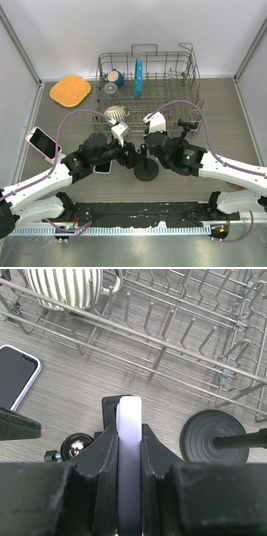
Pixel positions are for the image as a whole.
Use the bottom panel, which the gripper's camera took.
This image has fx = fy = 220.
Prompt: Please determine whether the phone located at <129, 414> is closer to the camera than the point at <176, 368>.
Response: Yep

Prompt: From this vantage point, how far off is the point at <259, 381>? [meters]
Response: Looks like 0.209m.

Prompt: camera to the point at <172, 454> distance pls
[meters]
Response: 0.089m, roughly.

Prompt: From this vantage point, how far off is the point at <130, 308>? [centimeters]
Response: I'd say 39.7cm.

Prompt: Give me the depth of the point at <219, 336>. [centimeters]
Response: The depth is 40.1cm.

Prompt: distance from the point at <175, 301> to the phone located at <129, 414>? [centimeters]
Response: It's about 36.7cm.

